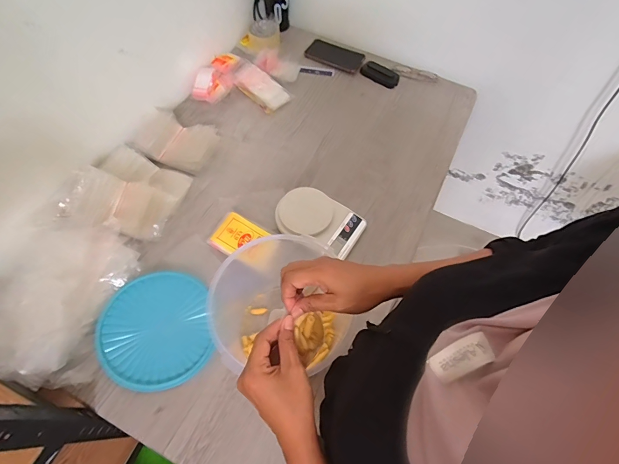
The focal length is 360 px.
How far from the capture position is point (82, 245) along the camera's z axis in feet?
2.167

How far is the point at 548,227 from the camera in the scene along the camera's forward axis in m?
1.312

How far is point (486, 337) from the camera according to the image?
24.0 cm

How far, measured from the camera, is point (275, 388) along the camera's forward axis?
0.365 meters

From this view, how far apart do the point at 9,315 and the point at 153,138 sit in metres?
0.462

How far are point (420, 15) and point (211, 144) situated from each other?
24.42 inches

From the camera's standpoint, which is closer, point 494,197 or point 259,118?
point 259,118

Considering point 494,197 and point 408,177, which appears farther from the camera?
point 494,197

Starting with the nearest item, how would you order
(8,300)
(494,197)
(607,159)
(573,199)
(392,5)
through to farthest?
(8,300)
(392,5)
(607,159)
(573,199)
(494,197)

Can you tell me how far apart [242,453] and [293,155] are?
1.963 ft

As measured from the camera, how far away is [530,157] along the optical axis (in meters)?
1.134

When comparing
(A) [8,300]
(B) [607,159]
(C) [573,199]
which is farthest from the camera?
(C) [573,199]

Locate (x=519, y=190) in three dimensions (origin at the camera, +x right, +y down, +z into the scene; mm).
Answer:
(740, -148, 1252)

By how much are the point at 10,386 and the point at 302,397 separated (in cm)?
48.8

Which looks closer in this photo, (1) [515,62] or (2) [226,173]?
(2) [226,173]

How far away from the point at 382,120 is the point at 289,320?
67.4cm

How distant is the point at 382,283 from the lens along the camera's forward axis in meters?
0.407

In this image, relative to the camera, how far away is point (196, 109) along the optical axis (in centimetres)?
92.3

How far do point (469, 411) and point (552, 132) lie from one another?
1.116 m

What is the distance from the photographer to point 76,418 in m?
0.563

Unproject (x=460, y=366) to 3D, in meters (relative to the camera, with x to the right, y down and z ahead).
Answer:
(0.101, 0.090, 0.237)

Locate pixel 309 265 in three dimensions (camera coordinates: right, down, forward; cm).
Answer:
(0.0, 3.9, 41.0)

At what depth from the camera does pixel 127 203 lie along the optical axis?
2.393 feet
